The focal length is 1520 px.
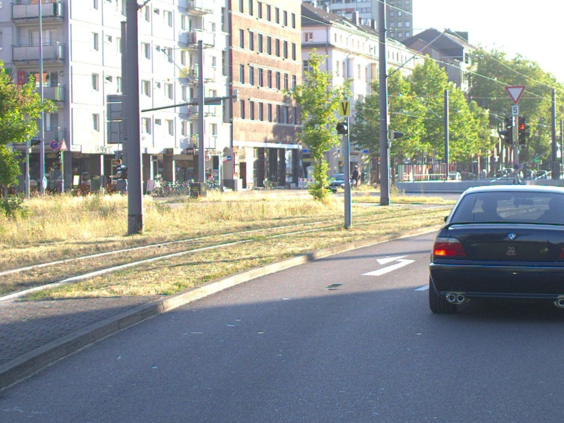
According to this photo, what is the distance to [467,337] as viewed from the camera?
48.2ft

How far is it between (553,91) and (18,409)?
163ft

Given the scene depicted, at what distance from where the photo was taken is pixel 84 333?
44.2ft

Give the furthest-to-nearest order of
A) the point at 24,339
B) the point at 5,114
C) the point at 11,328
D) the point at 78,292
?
the point at 5,114
the point at 78,292
the point at 11,328
the point at 24,339

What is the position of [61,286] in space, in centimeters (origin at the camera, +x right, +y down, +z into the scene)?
(-296, 100, 2034)

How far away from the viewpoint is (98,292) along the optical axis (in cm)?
1854

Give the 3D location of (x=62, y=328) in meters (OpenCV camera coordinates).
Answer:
(-2.05, 1.08, 14.17)

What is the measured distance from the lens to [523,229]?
14.9 metres

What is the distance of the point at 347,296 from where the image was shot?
62.6ft

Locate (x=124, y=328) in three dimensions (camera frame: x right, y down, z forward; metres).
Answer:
(-1.46, 1.08, 14.08)

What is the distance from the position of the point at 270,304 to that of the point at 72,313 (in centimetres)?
287

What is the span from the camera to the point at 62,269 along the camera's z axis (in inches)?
947

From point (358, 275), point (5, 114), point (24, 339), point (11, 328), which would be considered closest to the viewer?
point (24, 339)

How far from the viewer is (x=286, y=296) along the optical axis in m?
19.0

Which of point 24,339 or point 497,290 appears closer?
point 24,339

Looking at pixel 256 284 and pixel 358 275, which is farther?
pixel 358 275

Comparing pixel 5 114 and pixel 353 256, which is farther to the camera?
pixel 5 114

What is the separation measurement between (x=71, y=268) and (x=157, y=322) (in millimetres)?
9048

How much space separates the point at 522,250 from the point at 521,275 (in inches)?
9.9

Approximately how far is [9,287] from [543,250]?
8109 mm

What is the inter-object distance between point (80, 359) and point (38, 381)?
125 centimetres

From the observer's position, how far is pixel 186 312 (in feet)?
54.7

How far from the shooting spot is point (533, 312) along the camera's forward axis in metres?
14.9
